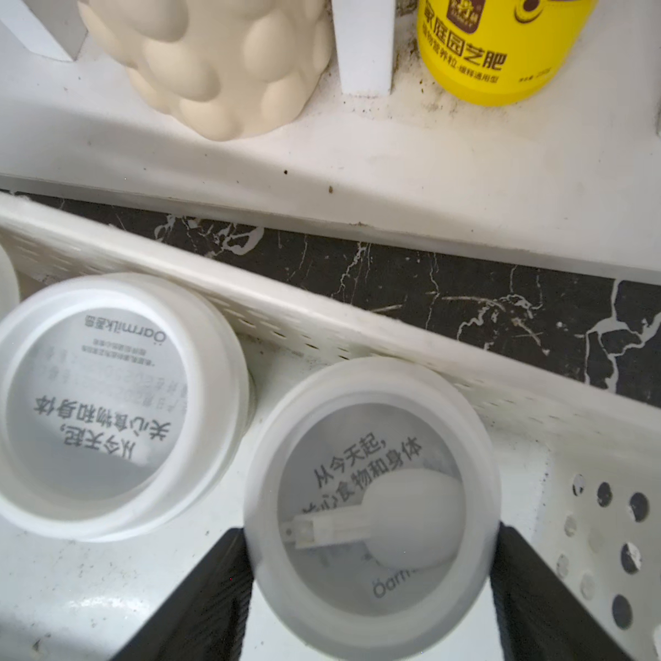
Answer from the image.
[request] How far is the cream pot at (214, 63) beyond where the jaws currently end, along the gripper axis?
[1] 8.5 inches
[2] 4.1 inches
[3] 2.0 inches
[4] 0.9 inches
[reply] 2
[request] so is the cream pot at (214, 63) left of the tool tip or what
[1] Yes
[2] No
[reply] 1
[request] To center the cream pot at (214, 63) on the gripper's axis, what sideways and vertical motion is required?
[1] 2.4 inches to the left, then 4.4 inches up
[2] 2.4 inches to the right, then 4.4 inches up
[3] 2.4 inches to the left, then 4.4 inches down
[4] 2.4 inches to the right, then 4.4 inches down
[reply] 1
